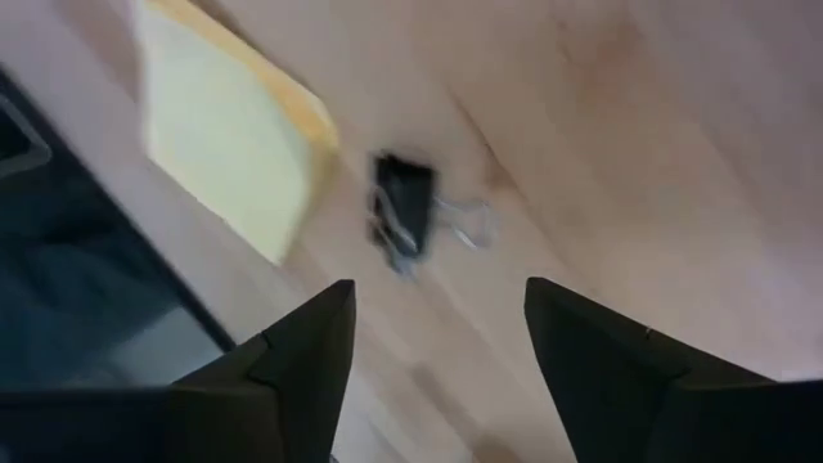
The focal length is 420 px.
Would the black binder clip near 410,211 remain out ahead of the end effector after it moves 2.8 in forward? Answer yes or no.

no

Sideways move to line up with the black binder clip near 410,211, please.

Should be 0.4 in to the left.

